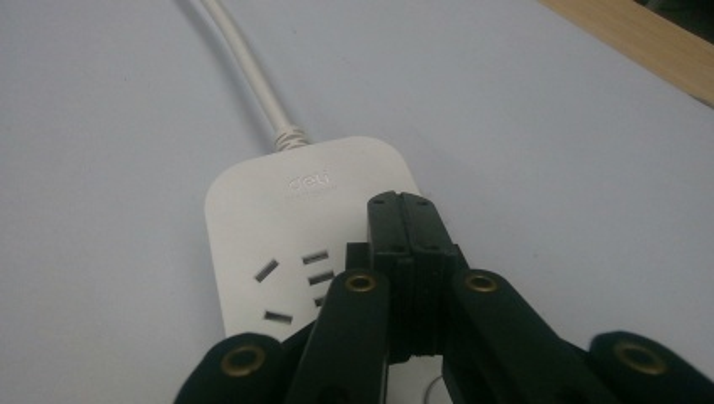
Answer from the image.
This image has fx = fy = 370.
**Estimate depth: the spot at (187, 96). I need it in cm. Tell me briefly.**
Measured from the camera, the spot at (187, 96) is 16.9 cm away.

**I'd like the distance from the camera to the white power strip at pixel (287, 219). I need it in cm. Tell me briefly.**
Measured from the camera, the white power strip at pixel (287, 219) is 10.9 cm away.

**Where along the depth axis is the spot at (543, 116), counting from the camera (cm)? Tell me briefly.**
In camera coordinates, the spot at (543, 116) has a depth of 18.1 cm.

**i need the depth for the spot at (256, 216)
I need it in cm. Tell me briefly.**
The distance between the lens and the spot at (256, 216) is 10.9 cm.

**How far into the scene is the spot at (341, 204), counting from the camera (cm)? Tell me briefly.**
Measured from the camera, the spot at (341, 204) is 11.3 cm away.

